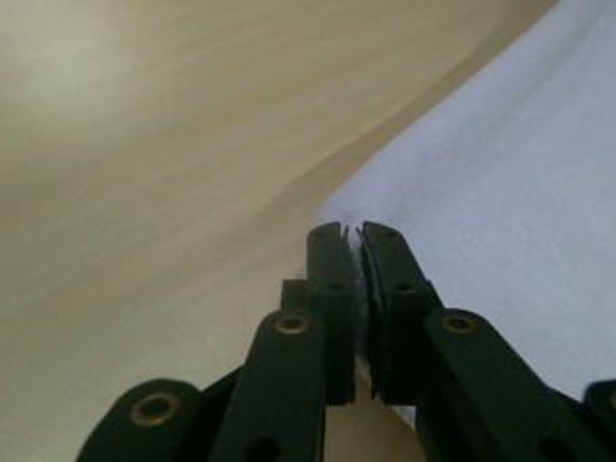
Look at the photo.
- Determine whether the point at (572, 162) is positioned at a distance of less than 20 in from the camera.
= Yes.
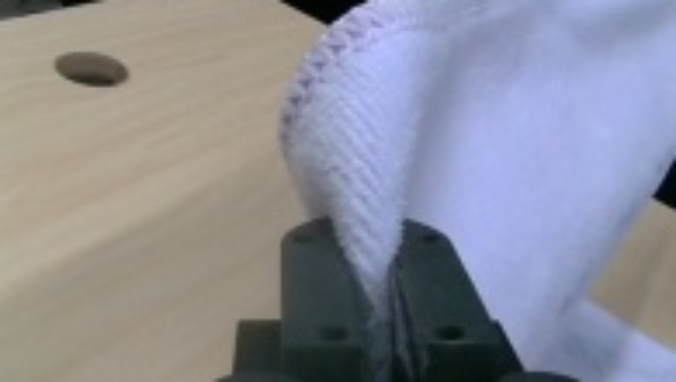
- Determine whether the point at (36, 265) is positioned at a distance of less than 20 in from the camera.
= Yes.
